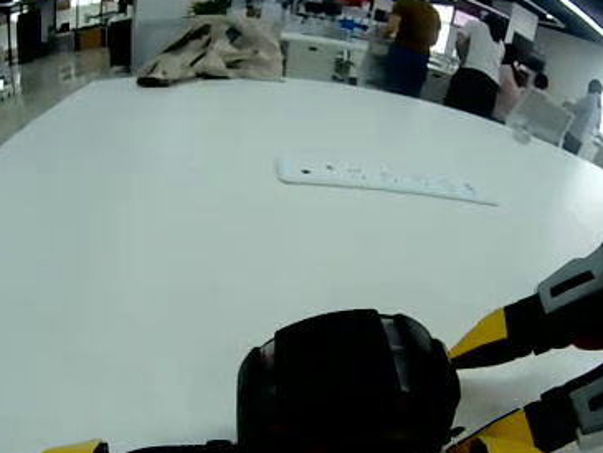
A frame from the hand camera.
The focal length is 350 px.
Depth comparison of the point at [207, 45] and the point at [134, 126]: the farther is the point at [207, 45].
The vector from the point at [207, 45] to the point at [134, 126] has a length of twenty-three inches.
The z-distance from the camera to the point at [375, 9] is two hundred two inches.
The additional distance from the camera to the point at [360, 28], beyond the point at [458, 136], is one hundred fifty-seven inches.
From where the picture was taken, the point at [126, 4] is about one hundred seventy-four inches away.
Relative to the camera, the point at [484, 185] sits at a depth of nineteen inches.
